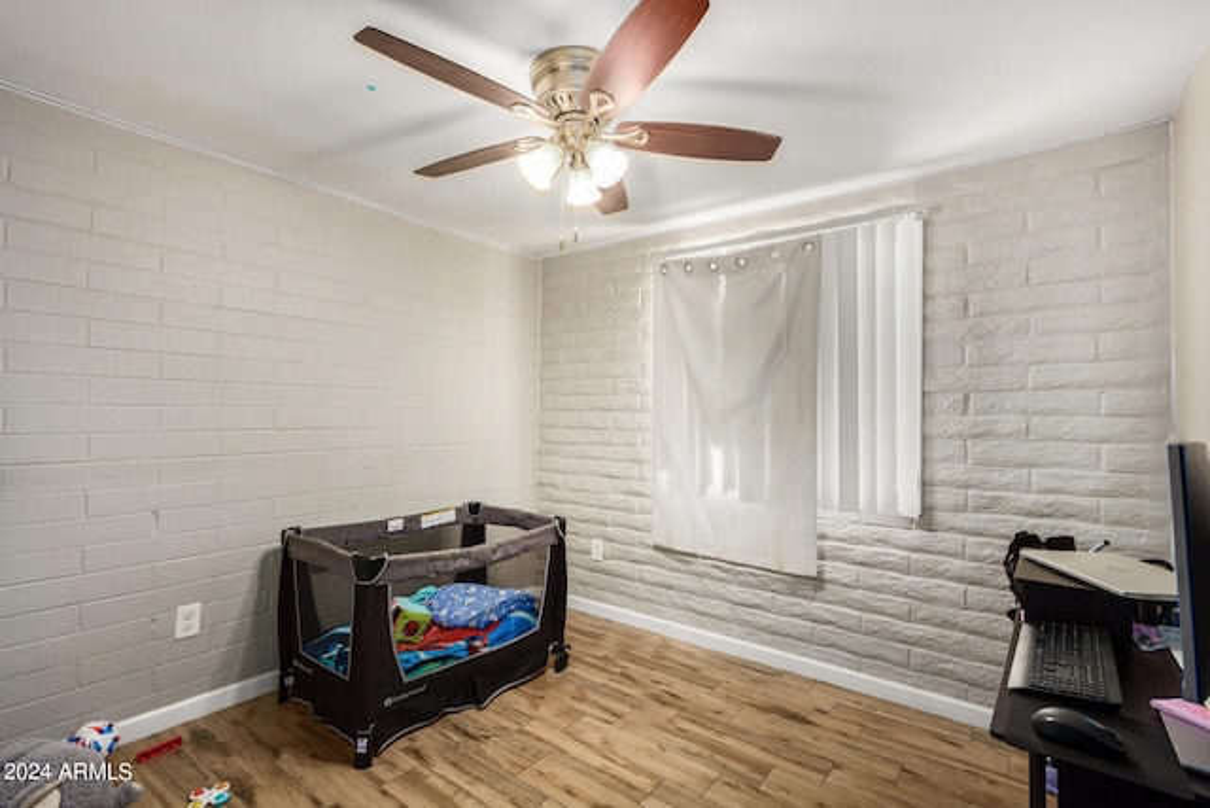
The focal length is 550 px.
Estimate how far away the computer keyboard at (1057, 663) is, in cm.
123.4
